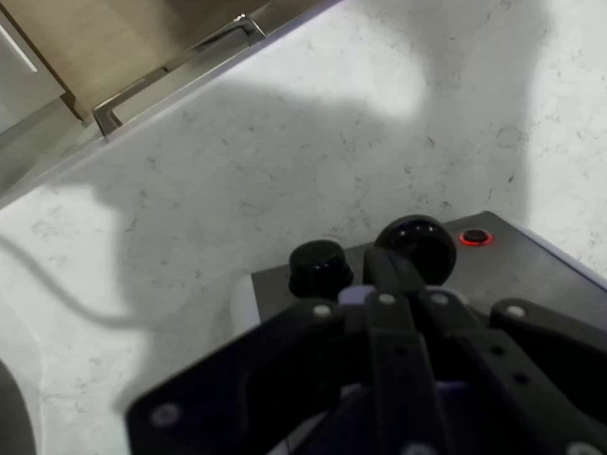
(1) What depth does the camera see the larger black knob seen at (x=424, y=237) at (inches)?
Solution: Approximately 6.9 in.
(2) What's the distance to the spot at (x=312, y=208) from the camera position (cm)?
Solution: Approximately 24.9 cm.
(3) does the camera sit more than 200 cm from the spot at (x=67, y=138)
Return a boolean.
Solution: False
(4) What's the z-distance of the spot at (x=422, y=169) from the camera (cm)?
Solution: Approximately 25.5 cm.
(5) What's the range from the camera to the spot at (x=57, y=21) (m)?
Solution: Approximately 0.976 m.
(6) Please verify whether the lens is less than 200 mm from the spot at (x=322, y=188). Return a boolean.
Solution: False
